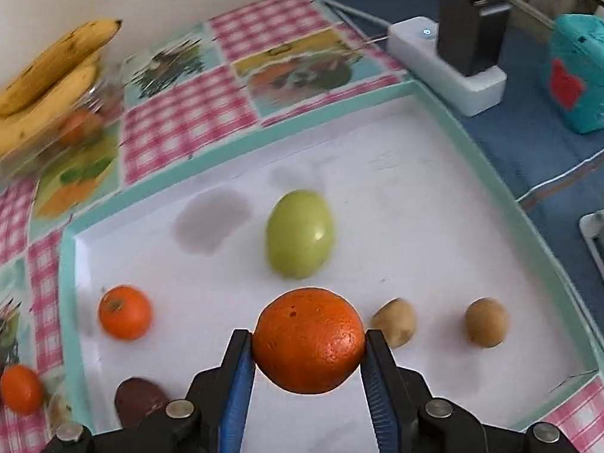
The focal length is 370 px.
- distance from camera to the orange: 10.0 cm
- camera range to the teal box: 18.9 cm
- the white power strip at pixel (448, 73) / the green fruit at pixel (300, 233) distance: 18.5 cm
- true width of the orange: 3.4 cm
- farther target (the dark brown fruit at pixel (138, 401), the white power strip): the white power strip
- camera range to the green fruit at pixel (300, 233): 19.3 cm
